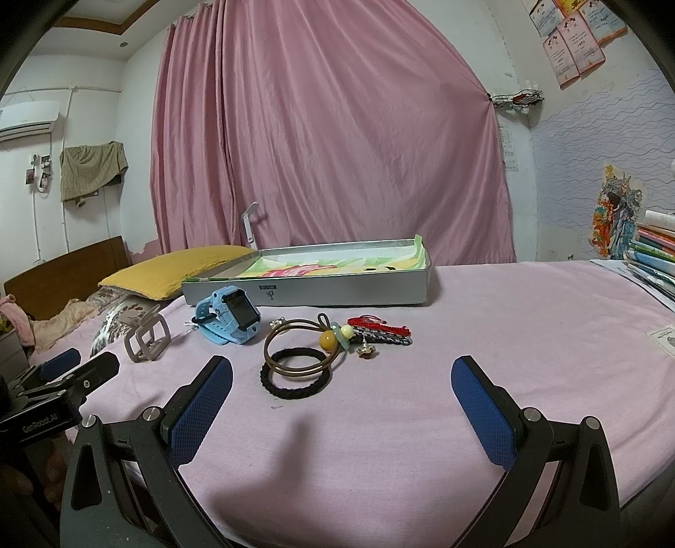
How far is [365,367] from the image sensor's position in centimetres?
18.5

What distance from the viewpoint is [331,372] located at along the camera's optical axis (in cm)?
18.5

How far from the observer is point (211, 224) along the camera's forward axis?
1.632m

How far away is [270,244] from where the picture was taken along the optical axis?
5.258 ft

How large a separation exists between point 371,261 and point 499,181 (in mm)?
1185

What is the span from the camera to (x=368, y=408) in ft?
0.476

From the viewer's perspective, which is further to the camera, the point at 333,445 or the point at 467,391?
the point at 333,445

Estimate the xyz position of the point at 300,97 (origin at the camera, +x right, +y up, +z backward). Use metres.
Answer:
(-0.229, 1.097, -1.222)

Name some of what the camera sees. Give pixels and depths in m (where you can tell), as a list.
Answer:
- silver tray (338, 291): 0.280 m
- pink-covered table (527, 321): 0.202 m
- brown beaded hair tie (302, 346)

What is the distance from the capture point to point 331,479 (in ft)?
0.325

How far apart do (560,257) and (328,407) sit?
1427mm

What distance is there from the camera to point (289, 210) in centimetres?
149.7

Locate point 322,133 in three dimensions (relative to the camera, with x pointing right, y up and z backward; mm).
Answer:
(-96, 853, -1287)

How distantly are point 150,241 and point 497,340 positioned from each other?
259.9cm

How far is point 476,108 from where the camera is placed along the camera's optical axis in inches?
40.46

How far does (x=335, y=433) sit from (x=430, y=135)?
1.422 meters

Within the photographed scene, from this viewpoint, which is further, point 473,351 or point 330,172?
point 330,172

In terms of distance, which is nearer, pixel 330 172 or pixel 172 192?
pixel 330 172
